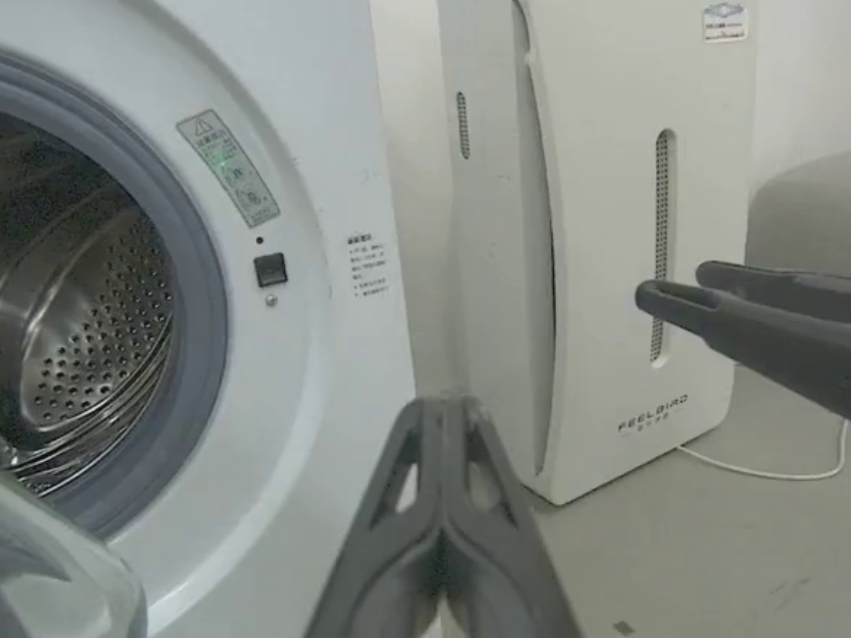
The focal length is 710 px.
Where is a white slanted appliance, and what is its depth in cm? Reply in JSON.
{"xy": [597, 28], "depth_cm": 75.2}
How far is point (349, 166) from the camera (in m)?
0.496
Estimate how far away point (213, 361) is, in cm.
50.9
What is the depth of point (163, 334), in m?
0.508
